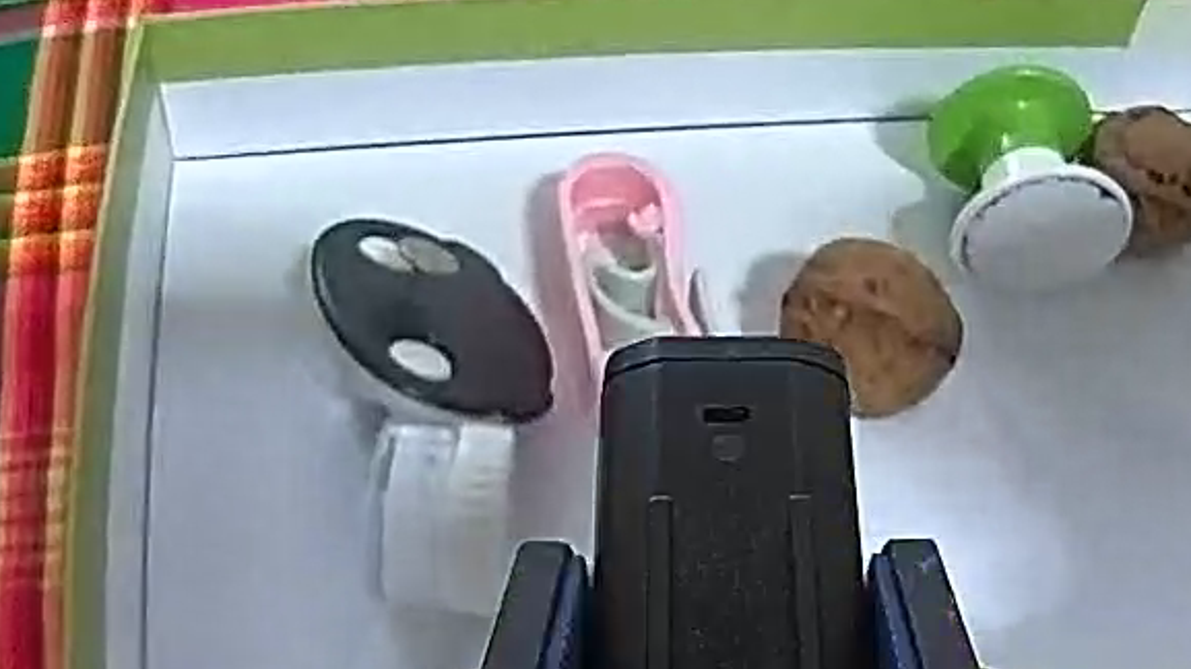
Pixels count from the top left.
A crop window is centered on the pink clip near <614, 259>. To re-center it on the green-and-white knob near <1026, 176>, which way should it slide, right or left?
right
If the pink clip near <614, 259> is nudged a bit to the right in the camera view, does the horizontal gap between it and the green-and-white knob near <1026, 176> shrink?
yes
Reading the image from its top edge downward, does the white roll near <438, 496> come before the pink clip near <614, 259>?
no
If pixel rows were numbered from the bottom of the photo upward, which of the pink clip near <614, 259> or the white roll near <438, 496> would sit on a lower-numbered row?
the white roll
